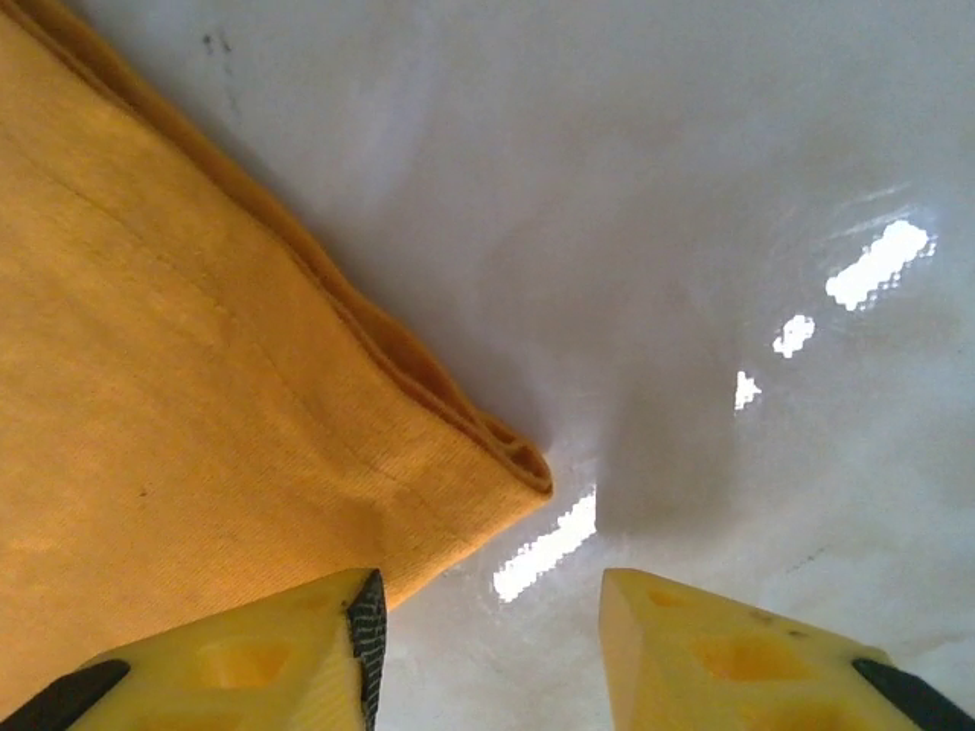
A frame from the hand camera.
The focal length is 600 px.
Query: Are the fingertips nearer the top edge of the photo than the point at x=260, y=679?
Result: yes
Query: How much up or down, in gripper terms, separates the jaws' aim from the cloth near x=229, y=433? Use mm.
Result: 19 millimetres up
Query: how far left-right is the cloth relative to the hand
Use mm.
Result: 44 millimetres to the left
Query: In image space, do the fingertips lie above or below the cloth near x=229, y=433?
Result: below
